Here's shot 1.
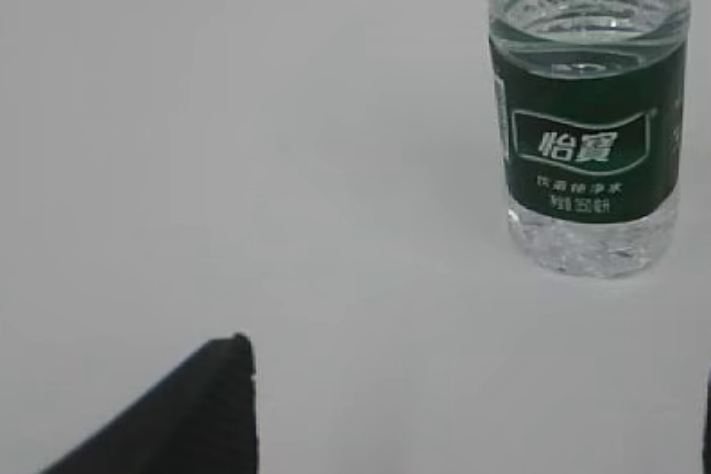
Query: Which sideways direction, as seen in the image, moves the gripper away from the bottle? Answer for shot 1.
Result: left
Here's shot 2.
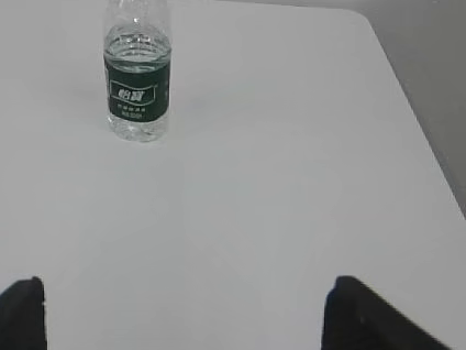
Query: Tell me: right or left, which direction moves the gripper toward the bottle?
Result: left
